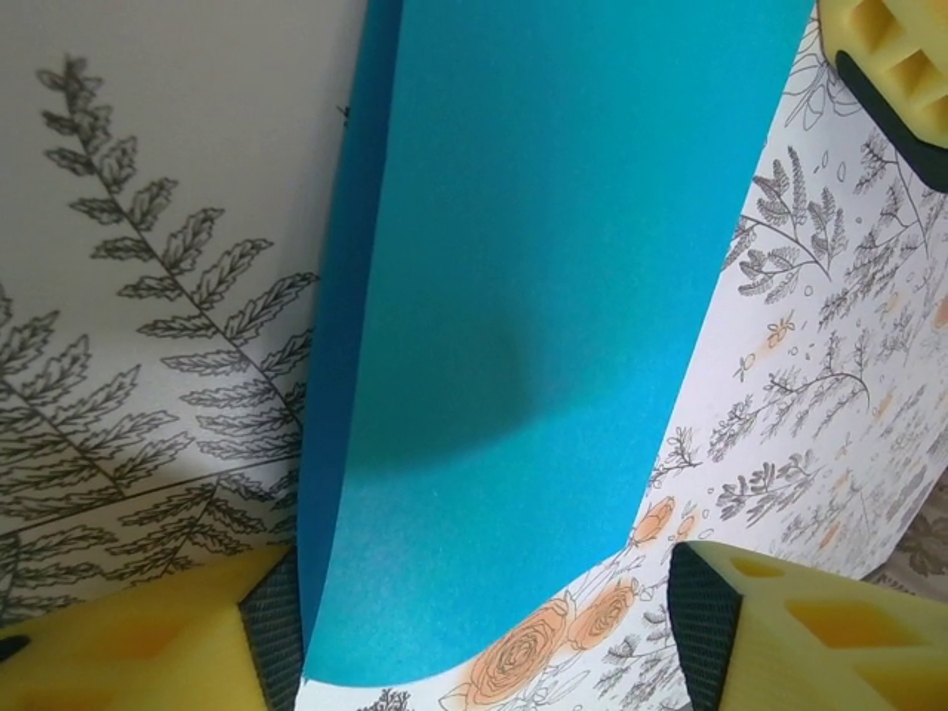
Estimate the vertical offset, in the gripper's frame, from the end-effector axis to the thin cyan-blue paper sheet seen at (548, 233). Go 4.8 cm up.
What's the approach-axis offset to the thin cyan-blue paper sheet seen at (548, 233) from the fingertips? I'd say 2.6 cm.
